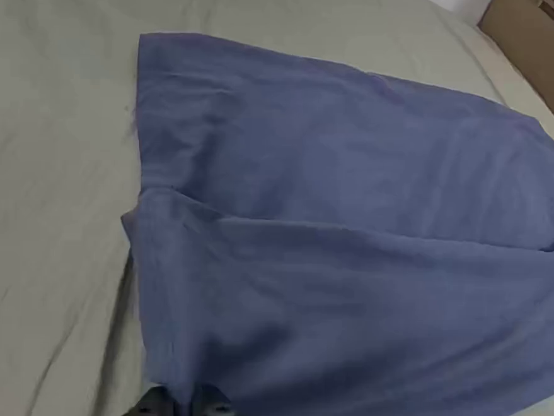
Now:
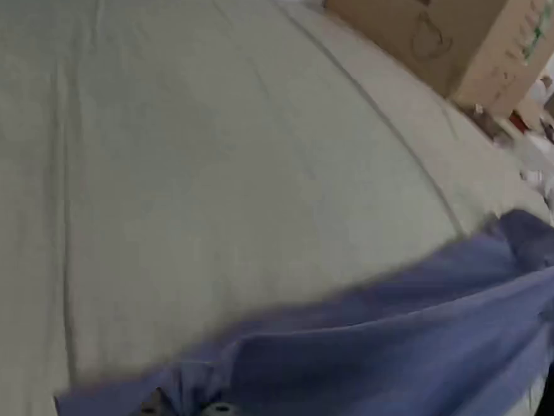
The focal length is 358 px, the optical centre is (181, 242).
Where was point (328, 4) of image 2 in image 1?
[484, 26]
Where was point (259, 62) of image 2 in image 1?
[413, 56]
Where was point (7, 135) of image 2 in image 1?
[117, 54]
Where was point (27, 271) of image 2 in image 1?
[92, 205]
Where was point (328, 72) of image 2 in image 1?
[481, 90]
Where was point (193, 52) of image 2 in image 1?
[343, 25]
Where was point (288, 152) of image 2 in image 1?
[433, 159]
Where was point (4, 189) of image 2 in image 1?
[95, 107]
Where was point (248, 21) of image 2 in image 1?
[404, 14]
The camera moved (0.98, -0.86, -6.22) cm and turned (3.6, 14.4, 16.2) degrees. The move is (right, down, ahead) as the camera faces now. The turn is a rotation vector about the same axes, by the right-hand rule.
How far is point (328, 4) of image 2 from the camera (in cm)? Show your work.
Match in image 1: (484, 26)
Lens distortion: too large to triangulate
Estimated depth ≈ 102.0 cm
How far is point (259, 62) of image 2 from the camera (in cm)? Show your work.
Match in image 1: (413, 56)
Lens distortion: too large to triangulate
Estimated depth ≈ 55.0 cm
